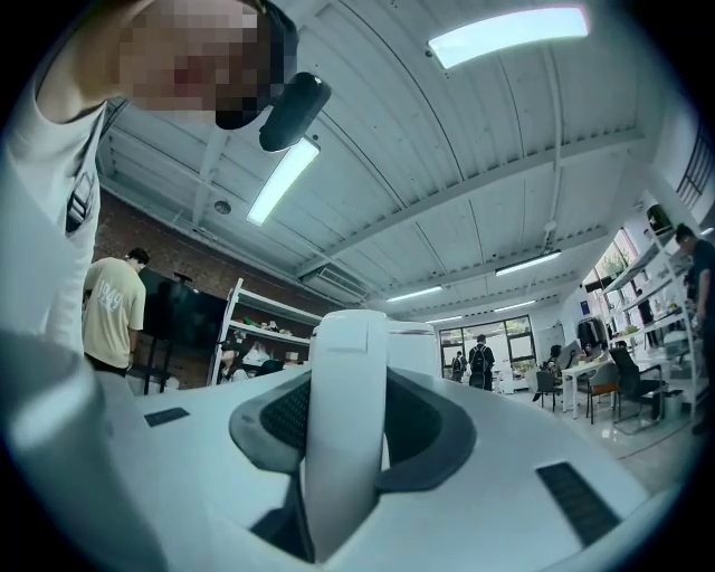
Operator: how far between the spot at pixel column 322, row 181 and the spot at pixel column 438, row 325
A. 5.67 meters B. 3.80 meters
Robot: A.
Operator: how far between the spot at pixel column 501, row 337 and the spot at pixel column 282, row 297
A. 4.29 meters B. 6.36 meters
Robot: B.
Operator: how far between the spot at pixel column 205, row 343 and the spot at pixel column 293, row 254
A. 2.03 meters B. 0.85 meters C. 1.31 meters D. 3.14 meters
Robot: A.
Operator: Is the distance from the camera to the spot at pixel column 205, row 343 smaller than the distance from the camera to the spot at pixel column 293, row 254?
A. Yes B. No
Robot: A.
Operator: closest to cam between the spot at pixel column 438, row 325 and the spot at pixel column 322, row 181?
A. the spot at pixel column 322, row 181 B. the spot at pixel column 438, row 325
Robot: A.
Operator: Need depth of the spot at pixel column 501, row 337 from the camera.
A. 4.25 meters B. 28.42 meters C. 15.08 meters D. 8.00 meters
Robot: A.
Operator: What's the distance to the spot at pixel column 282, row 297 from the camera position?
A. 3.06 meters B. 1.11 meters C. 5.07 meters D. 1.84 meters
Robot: A.
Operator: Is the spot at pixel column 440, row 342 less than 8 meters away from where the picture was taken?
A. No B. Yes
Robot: B.
